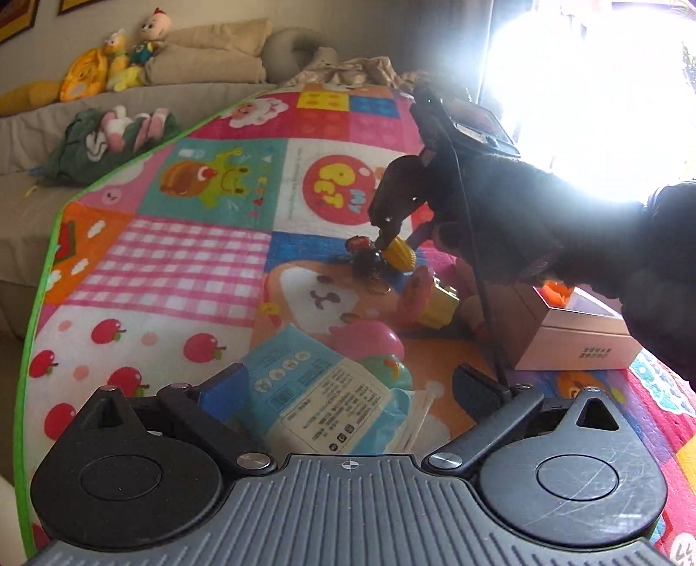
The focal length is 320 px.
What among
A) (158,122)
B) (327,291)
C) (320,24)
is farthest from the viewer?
(320,24)

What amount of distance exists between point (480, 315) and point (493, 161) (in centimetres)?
15.4

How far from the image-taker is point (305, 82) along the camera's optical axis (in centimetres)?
67.6

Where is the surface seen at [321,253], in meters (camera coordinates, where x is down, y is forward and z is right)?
(-0.041, 0.386, -0.034)

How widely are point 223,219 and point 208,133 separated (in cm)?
21.9

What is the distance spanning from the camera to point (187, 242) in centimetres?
35.5

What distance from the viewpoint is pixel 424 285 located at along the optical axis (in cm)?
26.6

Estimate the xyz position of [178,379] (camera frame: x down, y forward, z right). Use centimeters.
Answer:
(6.3, 19.6, -11.8)

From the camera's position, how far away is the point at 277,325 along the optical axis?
0.869ft

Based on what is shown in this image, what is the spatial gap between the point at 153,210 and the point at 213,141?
0.602ft

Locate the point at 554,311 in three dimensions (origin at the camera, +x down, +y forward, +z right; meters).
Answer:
(0.020, 0.226, 0.166)

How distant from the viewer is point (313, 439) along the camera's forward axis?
0.14 m

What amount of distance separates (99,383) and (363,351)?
7.46 inches

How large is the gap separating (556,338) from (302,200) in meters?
0.37

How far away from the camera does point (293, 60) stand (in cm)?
100.4

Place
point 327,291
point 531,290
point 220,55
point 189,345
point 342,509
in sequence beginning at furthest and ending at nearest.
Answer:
1. point 220,55
2. point 327,291
3. point 531,290
4. point 189,345
5. point 342,509

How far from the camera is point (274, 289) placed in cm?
30.7

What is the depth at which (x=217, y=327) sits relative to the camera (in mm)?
246

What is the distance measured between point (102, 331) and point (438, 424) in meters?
0.27

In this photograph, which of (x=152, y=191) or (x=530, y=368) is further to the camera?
(x=152, y=191)

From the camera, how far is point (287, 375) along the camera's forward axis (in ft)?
0.55

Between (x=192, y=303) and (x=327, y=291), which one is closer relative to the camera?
(x=192, y=303)
